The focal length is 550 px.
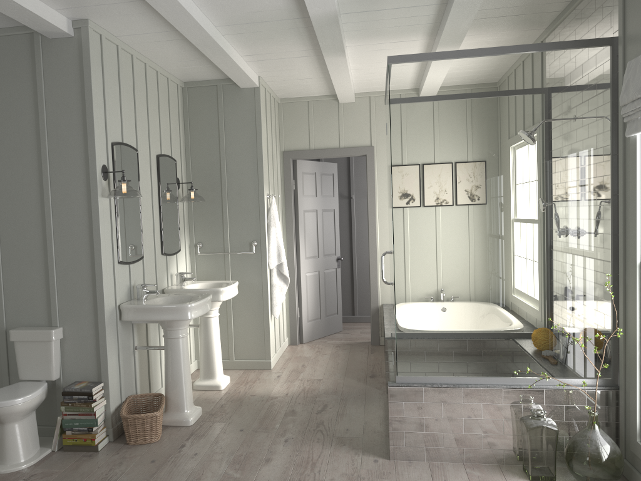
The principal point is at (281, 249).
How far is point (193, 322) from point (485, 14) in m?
3.63

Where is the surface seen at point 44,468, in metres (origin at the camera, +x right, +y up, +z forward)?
(-1.43, -1.33, 3.35)

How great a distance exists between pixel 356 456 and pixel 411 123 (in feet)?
6.59

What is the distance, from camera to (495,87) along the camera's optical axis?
122 inches

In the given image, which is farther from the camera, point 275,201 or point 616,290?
point 275,201

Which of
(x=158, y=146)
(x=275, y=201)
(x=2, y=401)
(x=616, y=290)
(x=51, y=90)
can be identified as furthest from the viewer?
(x=275, y=201)

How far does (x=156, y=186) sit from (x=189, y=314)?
52.7 inches

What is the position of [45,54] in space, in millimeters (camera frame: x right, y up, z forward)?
(-1551, 1280, 3633)

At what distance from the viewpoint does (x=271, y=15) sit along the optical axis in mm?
3629

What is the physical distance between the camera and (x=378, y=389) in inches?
182

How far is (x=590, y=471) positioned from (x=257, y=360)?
10.2 ft

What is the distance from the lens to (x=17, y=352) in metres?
3.68

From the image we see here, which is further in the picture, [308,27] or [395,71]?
[308,27]

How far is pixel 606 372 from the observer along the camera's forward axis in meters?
3.09

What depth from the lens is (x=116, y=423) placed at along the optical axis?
380 cm

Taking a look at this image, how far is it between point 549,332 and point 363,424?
141 cm

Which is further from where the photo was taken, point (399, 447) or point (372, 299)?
point (372, 299)

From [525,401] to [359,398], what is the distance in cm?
152

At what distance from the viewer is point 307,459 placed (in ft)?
11.0

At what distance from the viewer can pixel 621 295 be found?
9.71 ft

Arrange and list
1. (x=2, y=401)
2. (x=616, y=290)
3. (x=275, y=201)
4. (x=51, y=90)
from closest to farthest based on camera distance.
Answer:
(x=616, y=290), (x=2, y=401), (x=51, y=90), (x=275, y=201)

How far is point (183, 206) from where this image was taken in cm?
522

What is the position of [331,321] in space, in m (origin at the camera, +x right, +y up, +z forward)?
(0.61, -0.89, 6.78)
